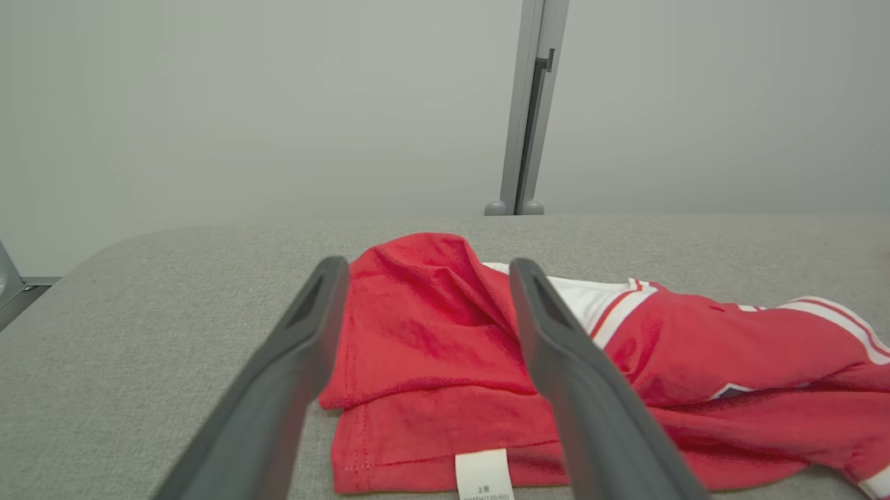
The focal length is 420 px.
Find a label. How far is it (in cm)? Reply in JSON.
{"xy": [486, 488], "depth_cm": 19.5}
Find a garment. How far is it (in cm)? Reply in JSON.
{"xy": [425, 348], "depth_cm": 25.5}
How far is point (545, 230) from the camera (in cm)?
43.8
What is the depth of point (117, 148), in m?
0.693
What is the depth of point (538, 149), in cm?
73.5
